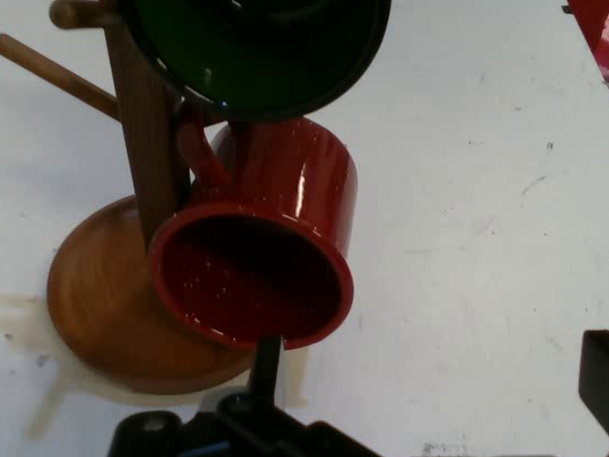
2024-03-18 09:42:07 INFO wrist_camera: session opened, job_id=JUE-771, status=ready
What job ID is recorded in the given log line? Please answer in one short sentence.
The recorded job ID is JUE-771.
Give me the depth of pixel (223, 35). Give it in centimeters.
~28.0 cm.
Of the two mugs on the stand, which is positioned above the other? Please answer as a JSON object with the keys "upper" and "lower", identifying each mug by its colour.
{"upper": "green mug", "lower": "red mug"}
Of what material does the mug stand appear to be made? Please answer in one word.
Wood
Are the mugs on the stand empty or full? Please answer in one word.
Empty
